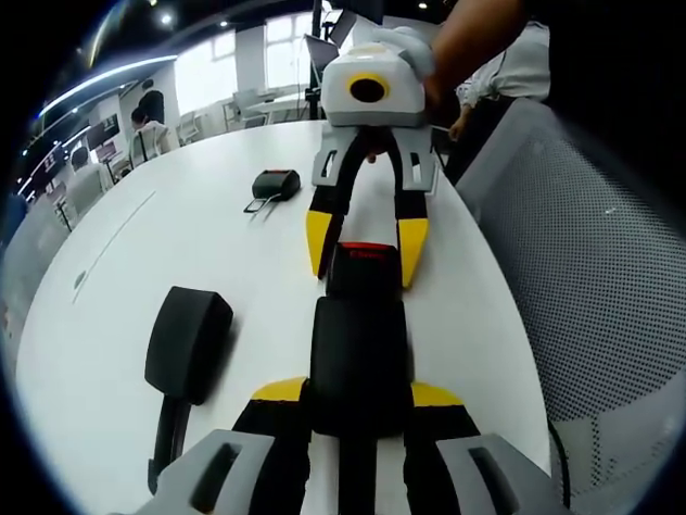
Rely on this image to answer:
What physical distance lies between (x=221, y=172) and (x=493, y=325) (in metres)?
0.455

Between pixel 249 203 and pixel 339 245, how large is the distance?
167 millimetres

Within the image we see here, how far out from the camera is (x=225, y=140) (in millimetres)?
578

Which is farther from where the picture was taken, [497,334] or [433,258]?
[433,258]

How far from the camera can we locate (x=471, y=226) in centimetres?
22.6

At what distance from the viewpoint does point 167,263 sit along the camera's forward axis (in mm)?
197

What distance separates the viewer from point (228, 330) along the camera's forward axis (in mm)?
143

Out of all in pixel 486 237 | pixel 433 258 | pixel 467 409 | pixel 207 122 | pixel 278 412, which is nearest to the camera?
pixel 278 412

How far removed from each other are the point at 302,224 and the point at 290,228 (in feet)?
0.043

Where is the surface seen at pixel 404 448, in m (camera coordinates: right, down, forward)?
(0.032, 0.102, 0.089)

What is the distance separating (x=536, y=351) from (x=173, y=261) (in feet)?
1.183

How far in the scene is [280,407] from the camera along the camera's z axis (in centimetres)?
7.5

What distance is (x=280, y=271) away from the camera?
18.4 cm

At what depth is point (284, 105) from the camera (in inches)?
62.00

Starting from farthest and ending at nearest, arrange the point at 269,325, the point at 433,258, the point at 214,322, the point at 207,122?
the point at 207,122
the point at 433,258
the point at 269,325
the point at 214,322

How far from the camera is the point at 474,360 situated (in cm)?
12.3

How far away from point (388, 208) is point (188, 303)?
21.2 centimetres

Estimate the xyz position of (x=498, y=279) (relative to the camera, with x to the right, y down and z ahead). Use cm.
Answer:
(13.9, 1.8, 17.2)

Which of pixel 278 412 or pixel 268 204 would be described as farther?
pixel 268 204

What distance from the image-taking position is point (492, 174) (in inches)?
9.68

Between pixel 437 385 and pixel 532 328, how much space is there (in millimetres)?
116

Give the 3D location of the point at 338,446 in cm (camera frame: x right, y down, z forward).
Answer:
(-0.4, 9.9, 9.2)

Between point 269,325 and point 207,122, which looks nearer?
point 269,325
